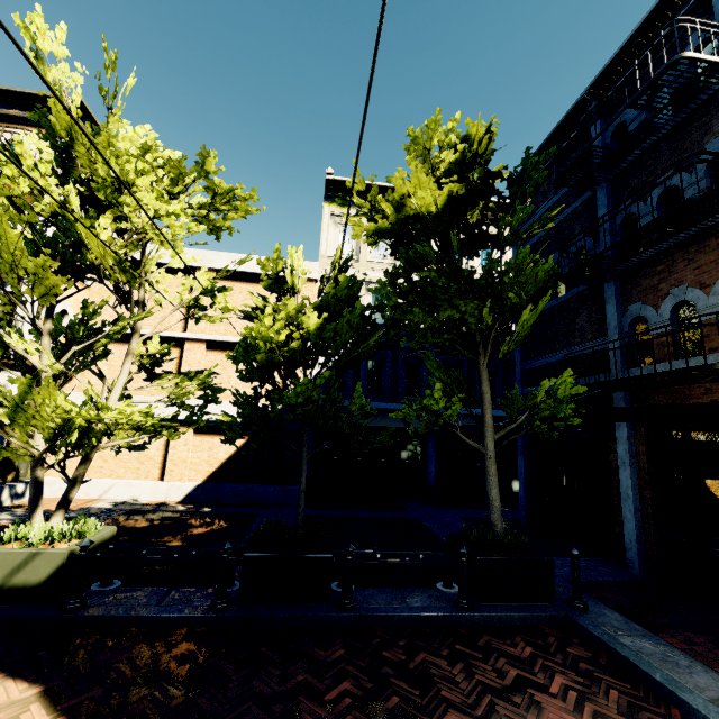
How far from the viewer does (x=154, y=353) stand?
7.77 m

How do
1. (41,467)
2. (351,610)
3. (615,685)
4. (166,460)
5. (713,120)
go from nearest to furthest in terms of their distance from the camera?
(615,685) → (351,610) → (41,467) → (713,120) → (166,460)

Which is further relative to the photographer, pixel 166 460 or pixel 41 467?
pixel 166 460

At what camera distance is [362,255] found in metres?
15.8

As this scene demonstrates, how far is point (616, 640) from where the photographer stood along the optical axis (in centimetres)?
480

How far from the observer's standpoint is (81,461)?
19.3 feet

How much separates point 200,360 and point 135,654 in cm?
1002

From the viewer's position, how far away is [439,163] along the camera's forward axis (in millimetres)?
6035

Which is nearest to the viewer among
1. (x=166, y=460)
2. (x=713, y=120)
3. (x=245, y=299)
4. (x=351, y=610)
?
(x=351, y=610)

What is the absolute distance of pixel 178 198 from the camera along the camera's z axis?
21.6 ft

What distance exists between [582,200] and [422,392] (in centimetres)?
857

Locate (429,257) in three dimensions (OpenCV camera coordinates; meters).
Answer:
(1.18, -1.71, 6.05)

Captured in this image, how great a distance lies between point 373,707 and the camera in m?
3.61

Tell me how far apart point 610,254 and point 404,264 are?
18.7 feet

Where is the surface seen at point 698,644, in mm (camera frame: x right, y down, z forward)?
(4641, 3902, 4926)

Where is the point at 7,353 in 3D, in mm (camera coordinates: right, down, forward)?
(-6035, -106, 6160)

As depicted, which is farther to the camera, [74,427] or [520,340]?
[520,340]

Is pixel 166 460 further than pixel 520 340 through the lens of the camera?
Yes

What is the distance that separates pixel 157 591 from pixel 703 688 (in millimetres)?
7036

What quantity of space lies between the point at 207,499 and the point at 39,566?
7.27 m

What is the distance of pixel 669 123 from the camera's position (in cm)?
751

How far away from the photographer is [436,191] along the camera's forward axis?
554cm

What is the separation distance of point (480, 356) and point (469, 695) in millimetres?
4719
